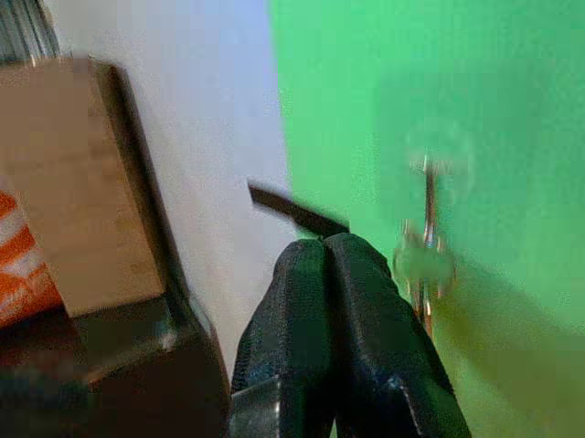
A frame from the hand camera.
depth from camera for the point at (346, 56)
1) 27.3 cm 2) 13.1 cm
2)
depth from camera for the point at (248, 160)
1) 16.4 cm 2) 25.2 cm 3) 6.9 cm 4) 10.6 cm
2)
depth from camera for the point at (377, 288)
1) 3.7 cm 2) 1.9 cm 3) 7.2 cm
3)
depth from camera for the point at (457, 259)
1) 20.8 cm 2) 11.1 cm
2)
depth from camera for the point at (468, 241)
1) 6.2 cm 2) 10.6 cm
2)
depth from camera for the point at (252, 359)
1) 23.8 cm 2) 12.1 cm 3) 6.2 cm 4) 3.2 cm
3)
